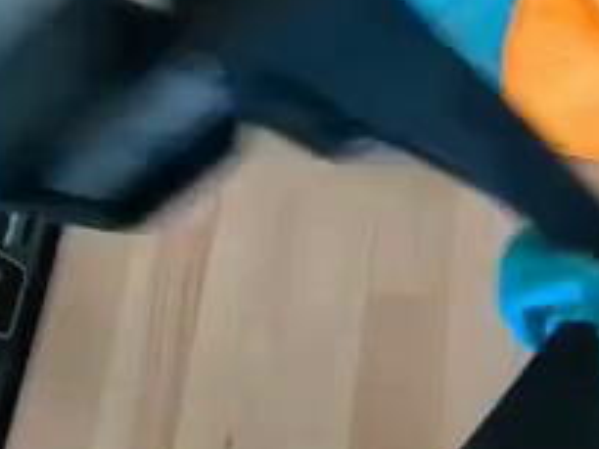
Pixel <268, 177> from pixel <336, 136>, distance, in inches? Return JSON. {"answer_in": 16.5}
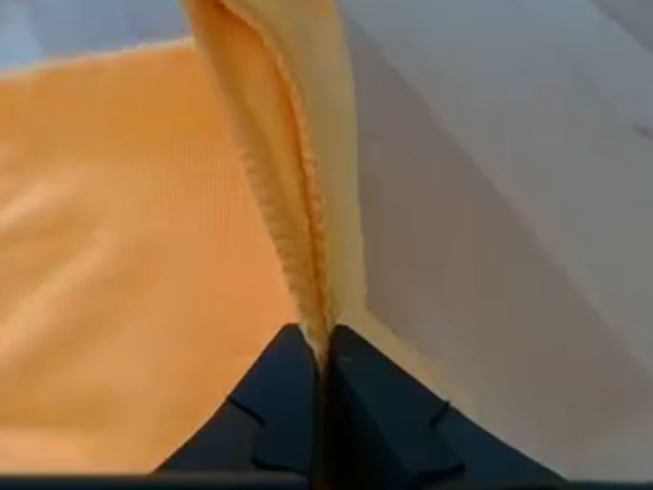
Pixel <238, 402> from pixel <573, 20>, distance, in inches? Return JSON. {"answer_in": 10.8}
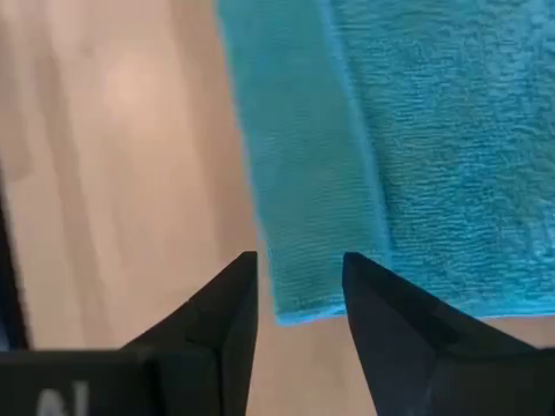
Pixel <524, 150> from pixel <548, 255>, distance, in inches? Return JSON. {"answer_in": 1.3}
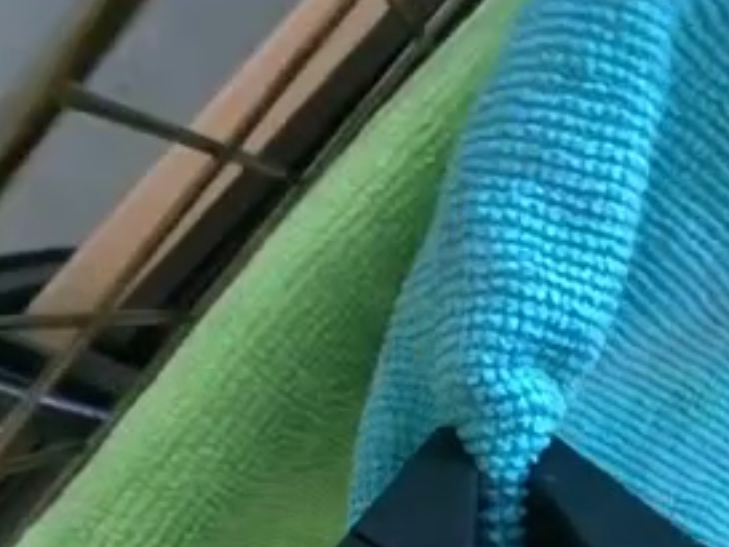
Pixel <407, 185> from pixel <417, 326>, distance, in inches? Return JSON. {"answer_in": 1.0}
